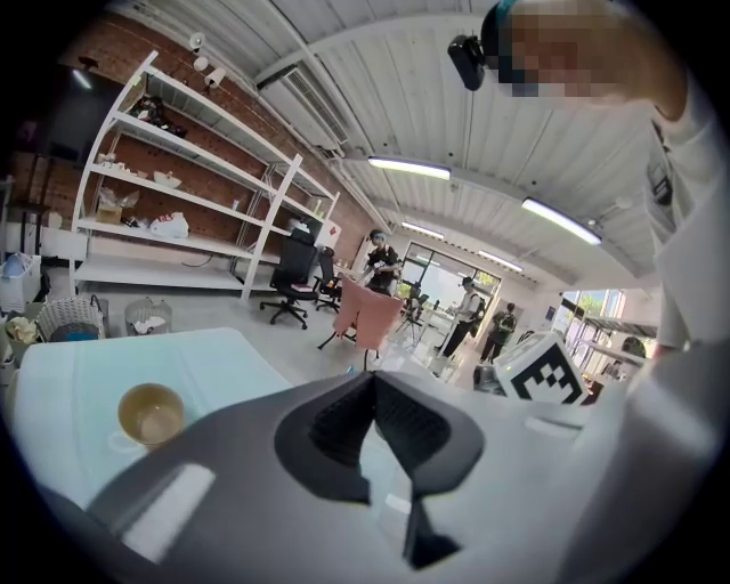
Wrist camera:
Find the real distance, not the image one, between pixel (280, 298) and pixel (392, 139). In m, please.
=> 3.26m
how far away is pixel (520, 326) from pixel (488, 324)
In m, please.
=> 1.00m
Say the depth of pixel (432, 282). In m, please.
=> 4.87m
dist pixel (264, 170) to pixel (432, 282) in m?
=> 4.77m
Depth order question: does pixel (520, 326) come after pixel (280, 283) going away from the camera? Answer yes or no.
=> Yes
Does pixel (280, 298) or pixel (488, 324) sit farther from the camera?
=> Pixel (488, 324)
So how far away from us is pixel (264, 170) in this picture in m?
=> 2.13m
